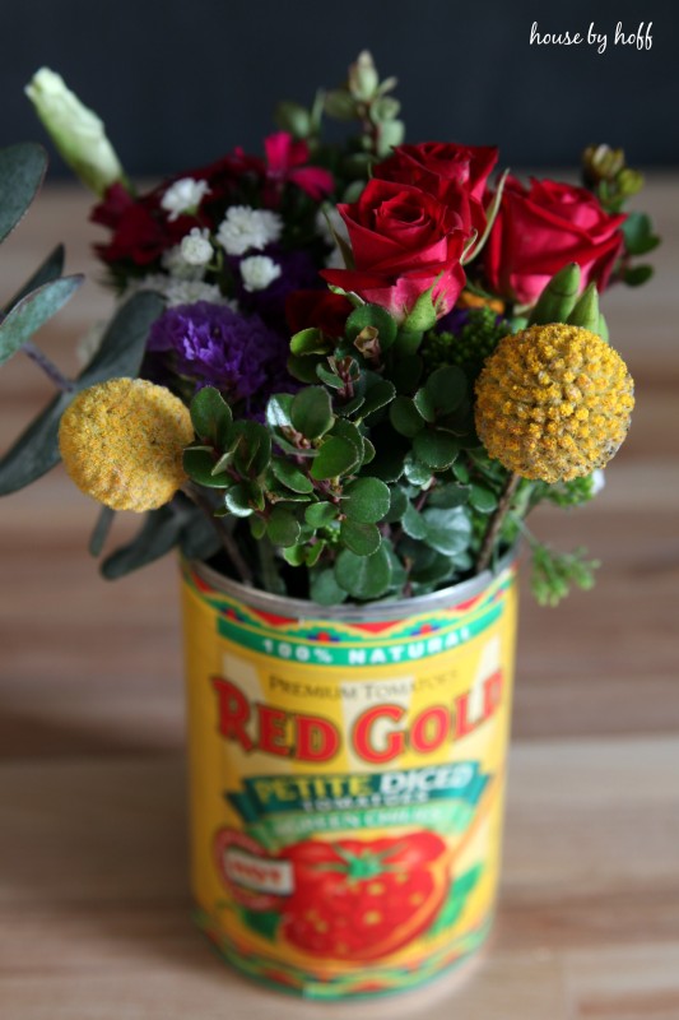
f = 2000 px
* **depth of the round yellow flower head at (553, 402):** 416 millimeters
* **the metal can rim at (354, 608) distance from lens:** 481 millimeters
* **the purple statice flower at (223, 353) to the metal can rim at (354, 608) dist:** 71 millimeters
* **measured depth of the purple statice flower at (223, 353):** 455 millimeters
* **lens-to-tin can vase at (348, 780) distance:** 511 millimeters
* **distance to the point at (8, 662) minus distance to the point at (342, 606):** 170 millimeters
